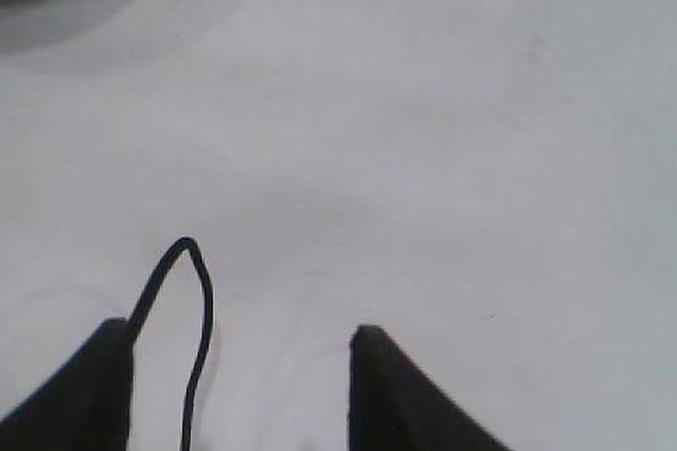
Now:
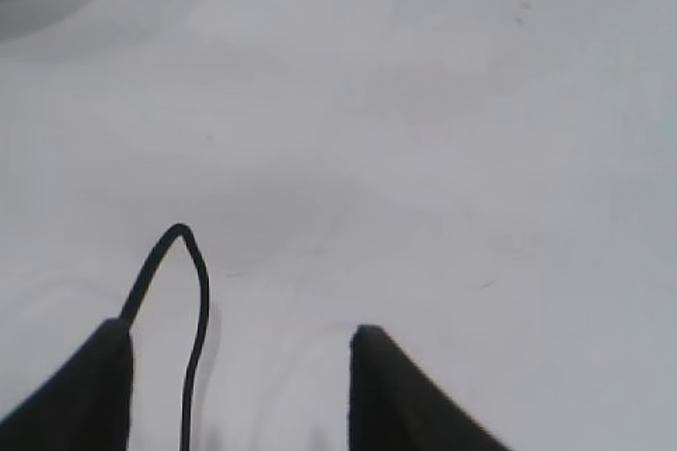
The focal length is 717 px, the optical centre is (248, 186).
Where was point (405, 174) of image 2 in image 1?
[413, 201]
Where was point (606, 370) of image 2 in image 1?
[606, 407]
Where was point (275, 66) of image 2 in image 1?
[288, 89]
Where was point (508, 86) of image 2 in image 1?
[517, 119]
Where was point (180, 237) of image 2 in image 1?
[186, 250]
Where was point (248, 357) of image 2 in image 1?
[249, 376]
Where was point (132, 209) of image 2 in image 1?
[141, 222]
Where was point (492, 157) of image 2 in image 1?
[500, 189]
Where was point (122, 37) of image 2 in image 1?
[140, 53]
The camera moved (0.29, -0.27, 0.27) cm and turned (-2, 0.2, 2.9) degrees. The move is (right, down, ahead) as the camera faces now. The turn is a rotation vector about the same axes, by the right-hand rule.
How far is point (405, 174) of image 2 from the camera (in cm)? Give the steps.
In image 1: (413, 201)
Lens distortion: small
Corrected for the turn = (413, 201) rotated by (2, -0.2, -2.9) degrees = (410, 168)
Parallax in y = 168 - 174 = -6 px, too small to triangulate
Estimated depth ≈ 31.1 cm
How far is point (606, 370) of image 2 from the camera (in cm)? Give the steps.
In image 1: (606, 407)
Lens distortion: small
Corrected for the turn = (606, 407) rotated by (2, -0.2, -2.9) degrees = (609, 361)
Parallax in y = 361 - 370 = -9 px, too small to triangulate
Estimated depth ≈ 27.9 cm
